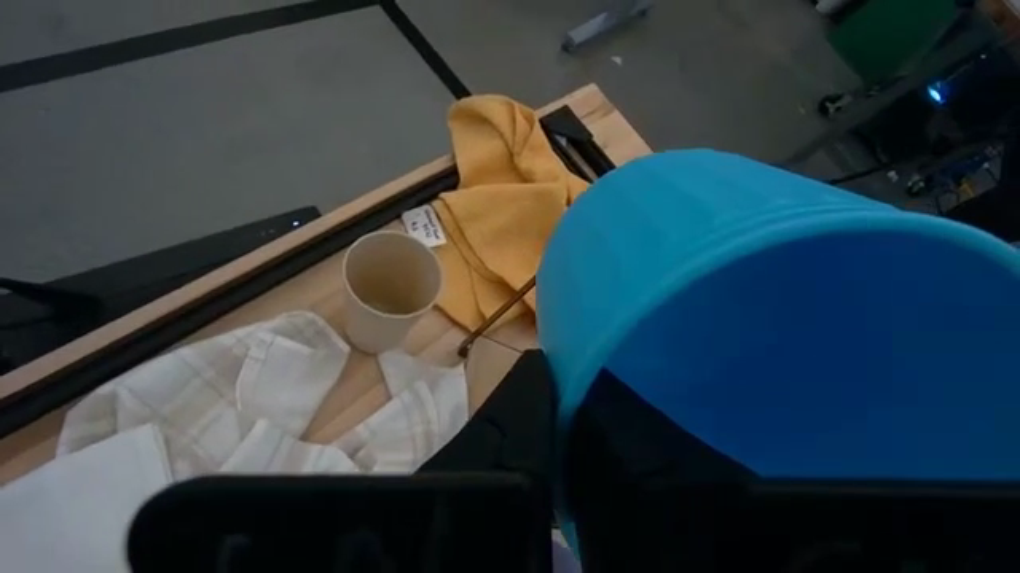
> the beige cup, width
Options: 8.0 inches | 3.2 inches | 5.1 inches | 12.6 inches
3.2 inches
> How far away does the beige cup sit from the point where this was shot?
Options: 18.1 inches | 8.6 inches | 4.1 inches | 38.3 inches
18.1 inches
